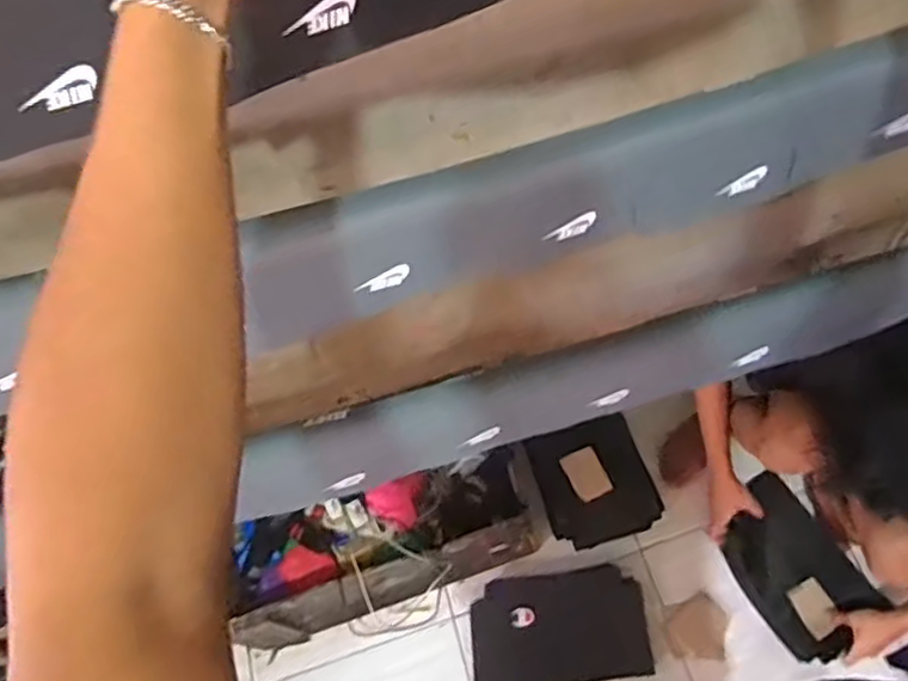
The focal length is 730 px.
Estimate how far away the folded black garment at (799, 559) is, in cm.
136.5
